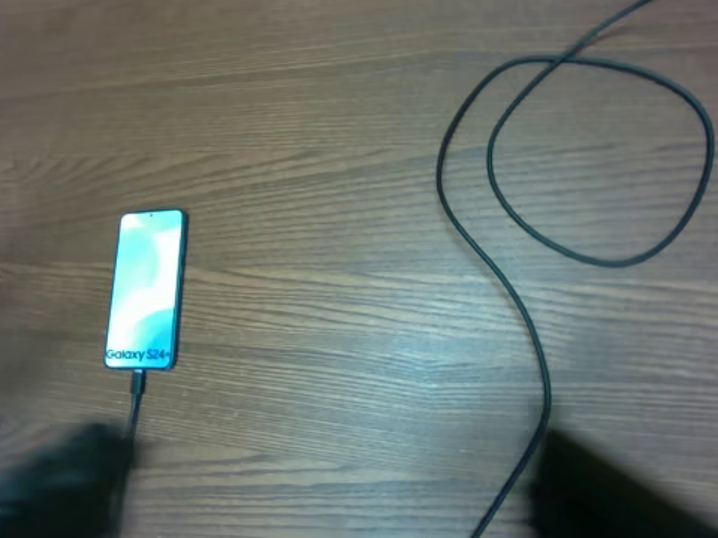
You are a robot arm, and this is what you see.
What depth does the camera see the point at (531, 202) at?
Looks like 0.422 m.
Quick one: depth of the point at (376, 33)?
It's roughly 0.488 m from the lens.
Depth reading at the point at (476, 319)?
Somewhere near 0.409 m.
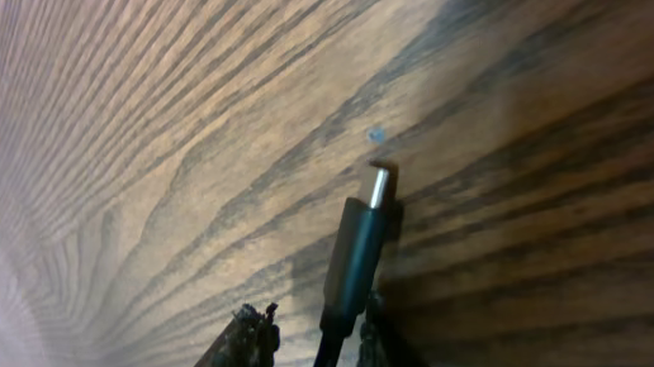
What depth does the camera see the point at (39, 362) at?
Looks like 0.442 m.
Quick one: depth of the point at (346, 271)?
It's roughly 0.077 m from the lens.
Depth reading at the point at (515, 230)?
Somewhere near 0.070 m.
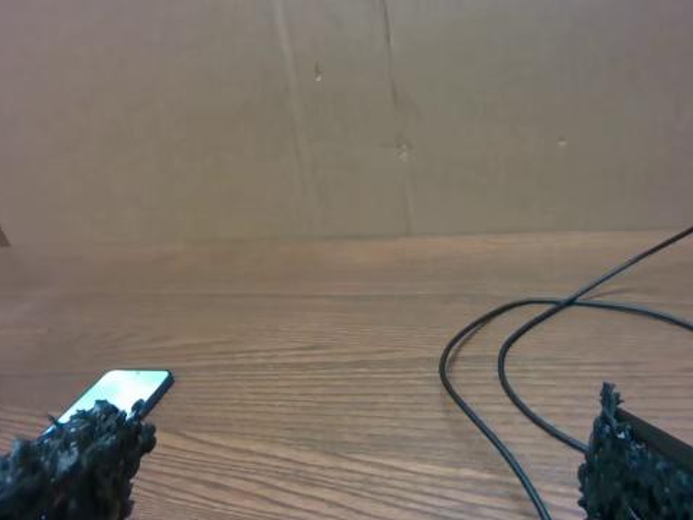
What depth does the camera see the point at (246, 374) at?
Looks like 0.432 m.
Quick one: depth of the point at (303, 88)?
It's roughly 0.616 m from the lens.
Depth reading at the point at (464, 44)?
Somewhere near 0.530 m.
